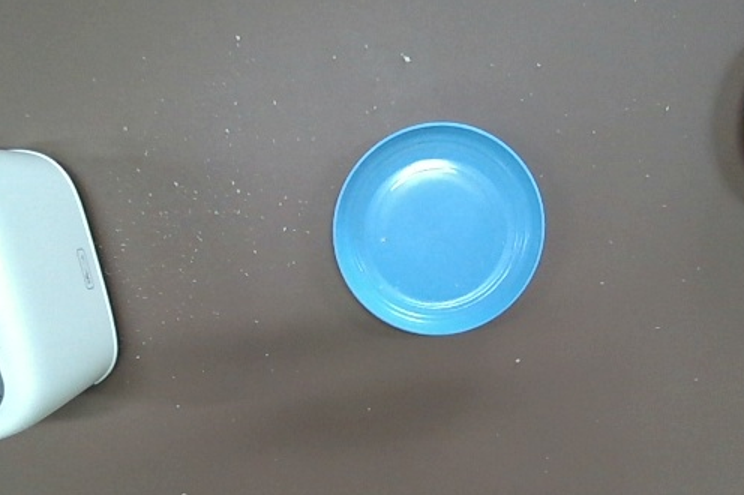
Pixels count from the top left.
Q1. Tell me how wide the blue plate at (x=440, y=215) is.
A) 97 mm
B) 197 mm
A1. B)

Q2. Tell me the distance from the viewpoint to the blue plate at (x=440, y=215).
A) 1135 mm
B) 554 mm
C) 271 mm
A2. B)

